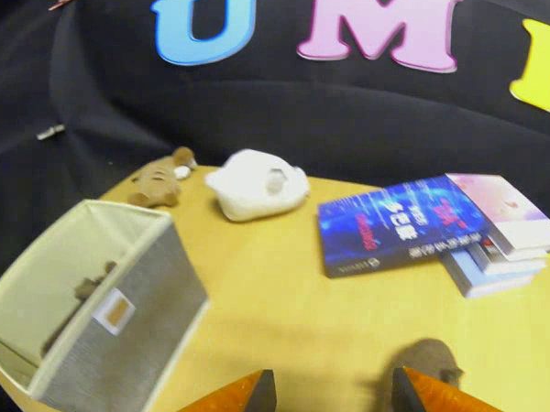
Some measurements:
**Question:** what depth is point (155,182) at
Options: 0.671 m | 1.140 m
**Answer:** 0.671 m

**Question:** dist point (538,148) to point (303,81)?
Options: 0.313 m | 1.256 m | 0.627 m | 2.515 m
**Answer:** 0.627 m

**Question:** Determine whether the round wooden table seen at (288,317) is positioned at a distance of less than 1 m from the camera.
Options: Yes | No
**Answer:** Yes

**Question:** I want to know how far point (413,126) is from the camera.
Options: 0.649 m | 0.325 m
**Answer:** 0.649 m

